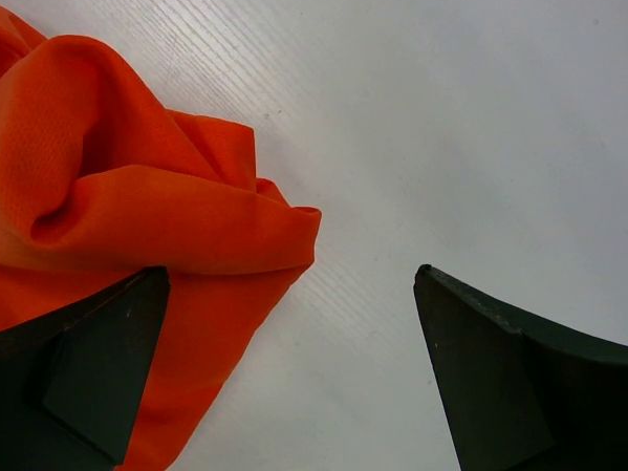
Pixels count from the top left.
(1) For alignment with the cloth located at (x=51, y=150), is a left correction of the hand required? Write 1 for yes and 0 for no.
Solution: 1
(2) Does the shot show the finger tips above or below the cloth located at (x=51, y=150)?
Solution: In the shot, the finger tips are below the cloth located at (x=51, y=150).
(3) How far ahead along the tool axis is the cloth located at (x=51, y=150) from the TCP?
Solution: Something like 1.3 cm.
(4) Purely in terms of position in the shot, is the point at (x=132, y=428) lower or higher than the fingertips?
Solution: In the shot, the point at (x=132, y=428) appears lower than the fingertips.
